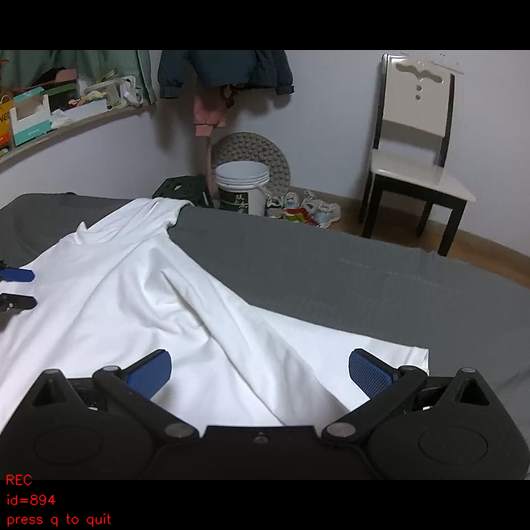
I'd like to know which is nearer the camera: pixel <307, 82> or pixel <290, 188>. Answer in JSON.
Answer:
{"result": "pixel <307, 82>"}
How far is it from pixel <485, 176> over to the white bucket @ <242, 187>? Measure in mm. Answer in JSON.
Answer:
{"result_mm": 1241}
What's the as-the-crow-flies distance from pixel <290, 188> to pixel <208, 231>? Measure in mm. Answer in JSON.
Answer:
{"result_mm": 1228}
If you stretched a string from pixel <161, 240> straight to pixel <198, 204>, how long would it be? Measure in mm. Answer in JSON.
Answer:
{"result_mm": 829}
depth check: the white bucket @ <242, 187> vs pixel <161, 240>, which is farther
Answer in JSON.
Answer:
{"result": "white bucket @ <242, 187>"}
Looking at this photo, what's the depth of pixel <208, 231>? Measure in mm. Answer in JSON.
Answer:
{"result_mm": 371}
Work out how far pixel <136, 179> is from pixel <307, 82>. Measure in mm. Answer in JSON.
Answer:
{"result_mm": 945}
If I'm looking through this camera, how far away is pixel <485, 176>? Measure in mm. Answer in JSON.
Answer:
{"result_mm": 1029}
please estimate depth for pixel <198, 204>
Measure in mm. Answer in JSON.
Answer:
{"result_mm": 1120}
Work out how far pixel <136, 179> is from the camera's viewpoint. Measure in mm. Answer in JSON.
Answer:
{"result_mm": 1139}
